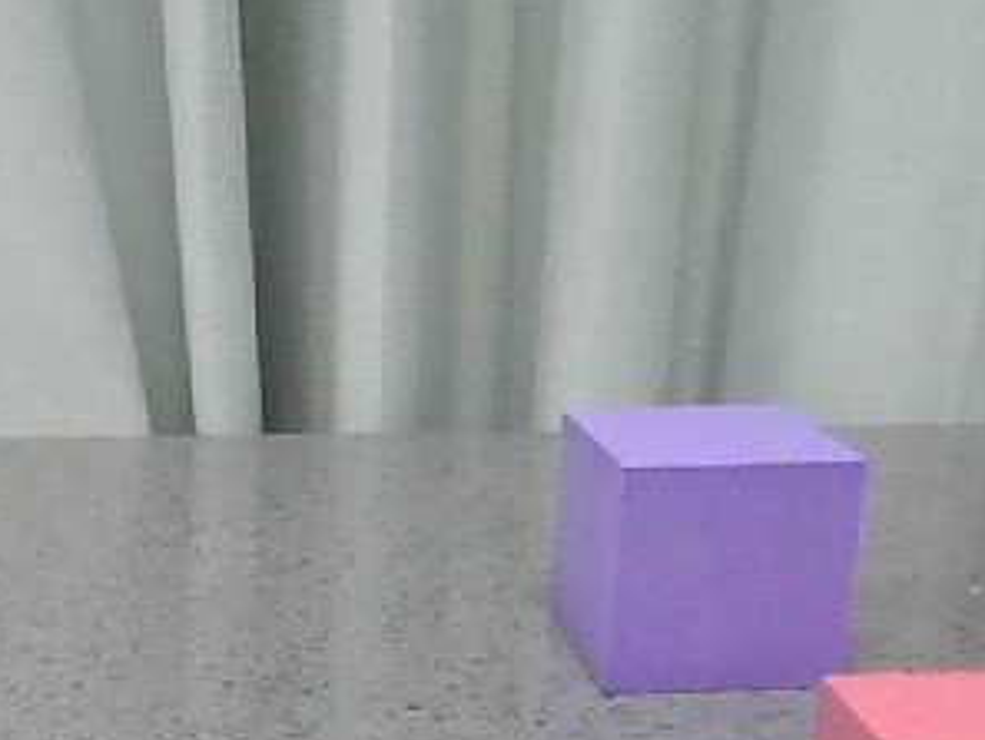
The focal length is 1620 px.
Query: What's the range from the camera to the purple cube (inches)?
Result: 15.5 inches
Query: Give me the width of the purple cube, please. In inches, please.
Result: 3.1 inches
